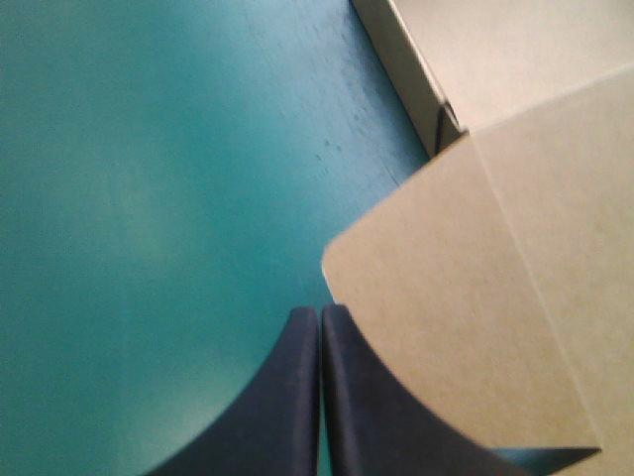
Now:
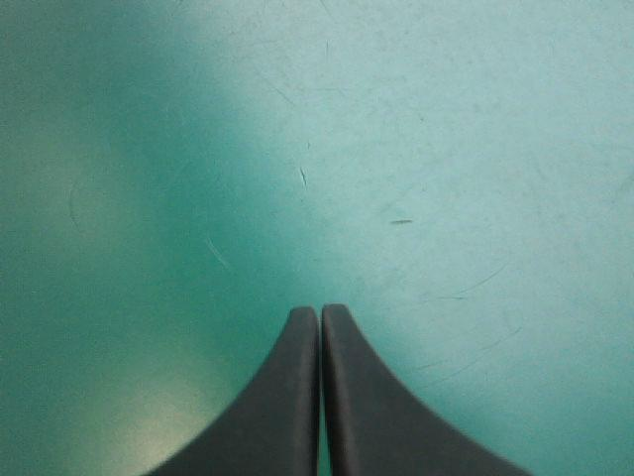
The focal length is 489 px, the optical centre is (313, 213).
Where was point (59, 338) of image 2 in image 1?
hidden
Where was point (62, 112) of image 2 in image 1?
[212, 274]
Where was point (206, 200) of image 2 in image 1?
hidden
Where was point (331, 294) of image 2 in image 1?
hidden
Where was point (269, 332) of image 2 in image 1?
hidden
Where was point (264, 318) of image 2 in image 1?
hidden
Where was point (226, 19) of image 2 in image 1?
[329, 205]
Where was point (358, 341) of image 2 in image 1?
on the gripper
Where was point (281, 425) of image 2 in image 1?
on the gripper
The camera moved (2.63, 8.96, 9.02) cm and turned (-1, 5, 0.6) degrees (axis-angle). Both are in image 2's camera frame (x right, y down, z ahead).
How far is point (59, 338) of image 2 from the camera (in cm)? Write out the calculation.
Same point in image 1: hidden, so can't triangulate
Depth ≈ 22.0 cm
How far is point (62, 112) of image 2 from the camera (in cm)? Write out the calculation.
Same point in image 1: (212, 274)
Lens distortion: small
Without the rotation = (212, 274) rotated by (1, -5, -0.6) degrees = (167, 268)
Disparity in y = 268 - 112 = 156 px
Pixels from centre = 268 - 213 = 55 px
Depth = (focal length × move down - pixels from centre × move ahead) / disparity = (489 × 8.96 - 55 × 9.02) / 156 = (4381.44 - 496.1) / 156 = 3885.34 / 156 = 24.9 cm
